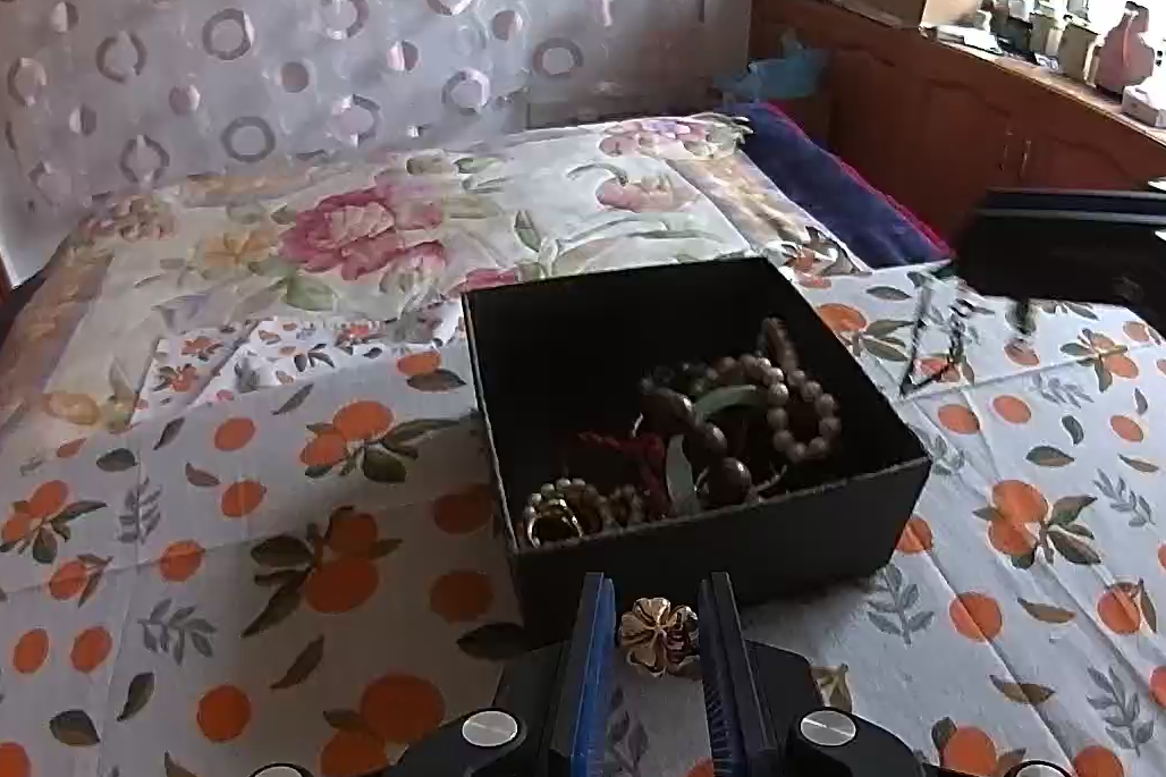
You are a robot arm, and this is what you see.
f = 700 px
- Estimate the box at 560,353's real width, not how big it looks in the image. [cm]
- 15 centimetres or so.
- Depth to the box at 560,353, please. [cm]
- Roughly 27 centimetres.
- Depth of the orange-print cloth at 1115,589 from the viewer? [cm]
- About 23 centimetres.
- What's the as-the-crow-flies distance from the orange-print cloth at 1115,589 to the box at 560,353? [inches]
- 10 inches or so.
